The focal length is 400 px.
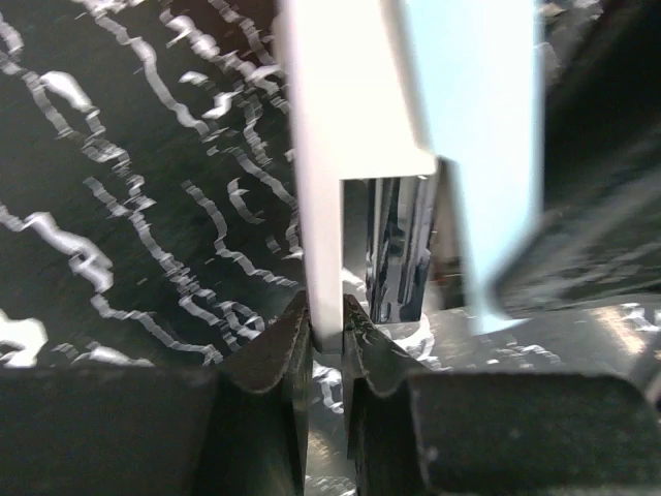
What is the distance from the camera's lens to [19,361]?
200 mm

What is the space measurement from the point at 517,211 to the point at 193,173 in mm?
179

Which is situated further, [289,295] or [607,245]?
[289,295]

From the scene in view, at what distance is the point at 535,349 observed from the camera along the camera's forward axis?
0.258m

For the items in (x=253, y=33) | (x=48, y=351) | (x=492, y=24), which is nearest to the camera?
(x=492, y=24)

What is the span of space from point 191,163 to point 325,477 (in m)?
0.192

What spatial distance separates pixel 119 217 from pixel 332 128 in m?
0.171

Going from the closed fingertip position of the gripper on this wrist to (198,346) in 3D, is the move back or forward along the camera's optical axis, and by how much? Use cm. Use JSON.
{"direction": "forward", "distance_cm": 6.8}

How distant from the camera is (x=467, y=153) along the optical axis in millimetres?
77

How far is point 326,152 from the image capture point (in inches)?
3.29

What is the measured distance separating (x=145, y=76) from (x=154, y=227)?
8.2 centimetres

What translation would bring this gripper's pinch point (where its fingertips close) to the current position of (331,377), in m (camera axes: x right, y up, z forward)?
(0.001, -0.053, 0.082)

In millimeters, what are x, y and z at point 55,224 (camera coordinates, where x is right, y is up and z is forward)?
(-142, 14, 205)

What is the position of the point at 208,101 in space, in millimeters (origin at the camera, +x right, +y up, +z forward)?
(-68, 83, 222)

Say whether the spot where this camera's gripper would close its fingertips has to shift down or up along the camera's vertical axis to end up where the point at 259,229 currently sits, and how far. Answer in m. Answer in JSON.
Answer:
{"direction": "up", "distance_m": 0.031}

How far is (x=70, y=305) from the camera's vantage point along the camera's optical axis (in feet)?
0.672

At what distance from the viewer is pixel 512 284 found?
0.092m

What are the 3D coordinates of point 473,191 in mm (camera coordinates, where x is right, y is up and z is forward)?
(29, 12, 82)

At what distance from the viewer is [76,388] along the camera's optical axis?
1.29 inches

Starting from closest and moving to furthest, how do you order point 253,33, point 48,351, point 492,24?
point 492,24 → point 48,351 → point 253,33

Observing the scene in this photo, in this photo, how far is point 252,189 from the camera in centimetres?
22.5

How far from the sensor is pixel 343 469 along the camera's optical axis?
231mm

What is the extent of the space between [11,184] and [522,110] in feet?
0.771

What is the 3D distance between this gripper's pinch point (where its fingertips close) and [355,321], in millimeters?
34

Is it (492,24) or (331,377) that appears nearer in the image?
(492,24)
